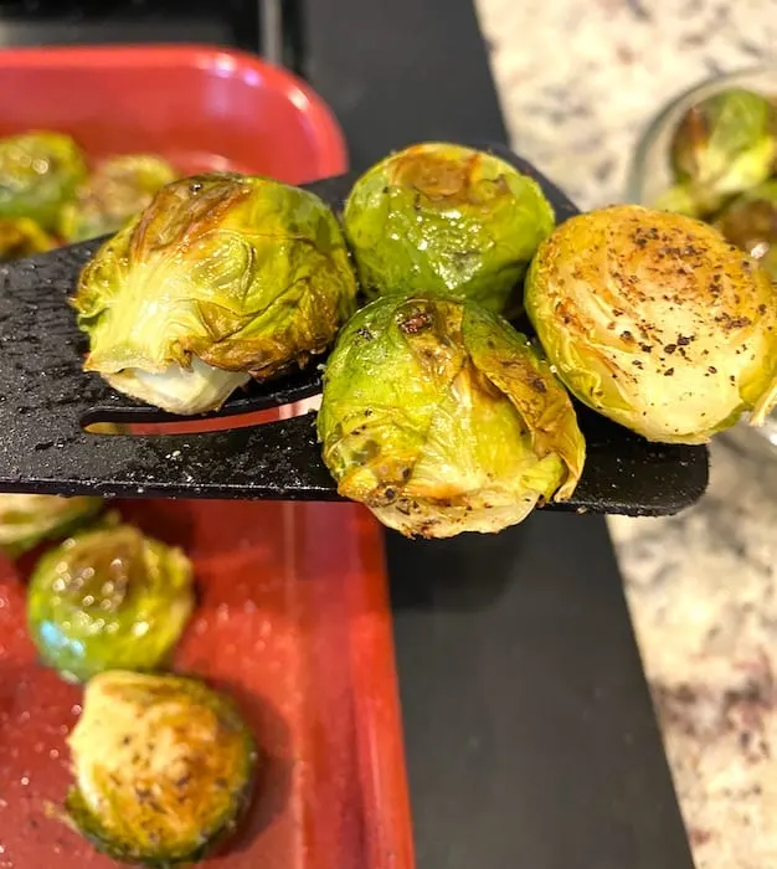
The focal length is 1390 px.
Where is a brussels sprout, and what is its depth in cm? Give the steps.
Position in the image: (214, 289)
Edges: (85, 364), (340, 235)
Size in the image = √((340 - 85)² + (364 - 235)²) = 286 px
Actual size ≈ 3.6 cm
Distance = focal length · actual size / size in the image = 1390 · 3.6 / 286 = 17.5 cm
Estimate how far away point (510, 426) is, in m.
0.167
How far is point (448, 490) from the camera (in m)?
0.164
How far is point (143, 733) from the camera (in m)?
0.207
